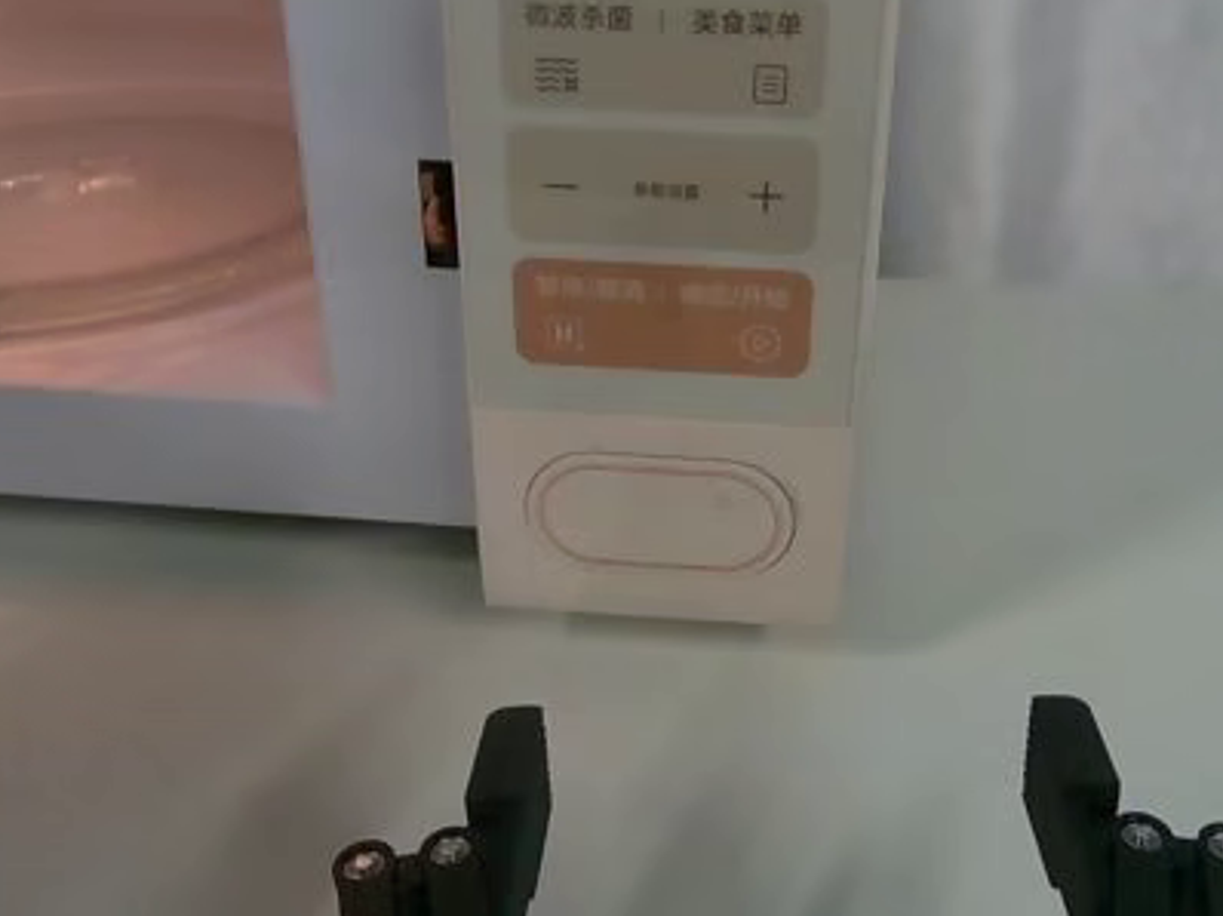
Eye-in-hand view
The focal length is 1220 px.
- What's the real length of the wide cream button, longest dimension?
- approx. 57mm
